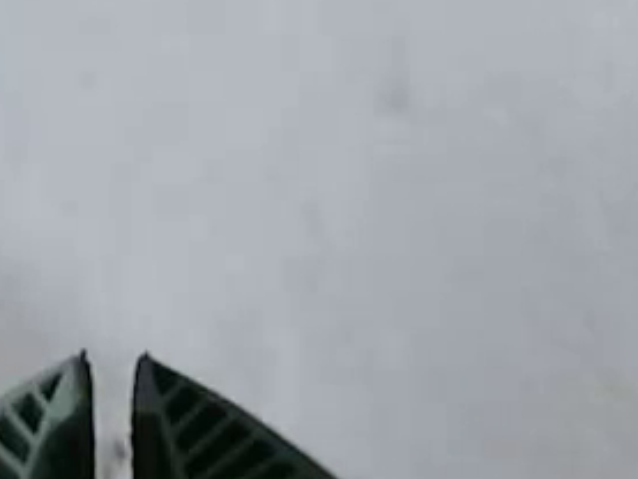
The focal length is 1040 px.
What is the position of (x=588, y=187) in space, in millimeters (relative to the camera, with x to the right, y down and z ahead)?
(45, -9, 187)

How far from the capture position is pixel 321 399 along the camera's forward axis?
6.46 inches

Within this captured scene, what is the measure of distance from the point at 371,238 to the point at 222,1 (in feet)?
0.163

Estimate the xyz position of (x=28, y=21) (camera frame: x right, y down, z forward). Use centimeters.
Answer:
(-4.9, -3.7, 17.2)

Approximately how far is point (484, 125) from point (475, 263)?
0.084ft

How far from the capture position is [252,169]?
0.174 m

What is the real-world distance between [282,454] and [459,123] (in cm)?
9.2

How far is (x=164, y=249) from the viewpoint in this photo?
16.6cm

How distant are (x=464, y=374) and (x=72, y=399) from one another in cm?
7.2

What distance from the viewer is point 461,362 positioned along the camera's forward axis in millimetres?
172

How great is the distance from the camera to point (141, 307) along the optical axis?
0.162 meters

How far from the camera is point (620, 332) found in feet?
0.590

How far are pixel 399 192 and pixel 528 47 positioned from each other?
0.039 m

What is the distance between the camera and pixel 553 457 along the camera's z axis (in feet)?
0.558

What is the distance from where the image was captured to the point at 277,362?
0.165m

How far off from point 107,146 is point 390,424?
0.063 meters

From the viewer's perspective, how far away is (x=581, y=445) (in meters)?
0.172

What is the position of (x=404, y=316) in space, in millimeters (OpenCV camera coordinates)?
(13, 12, 172)
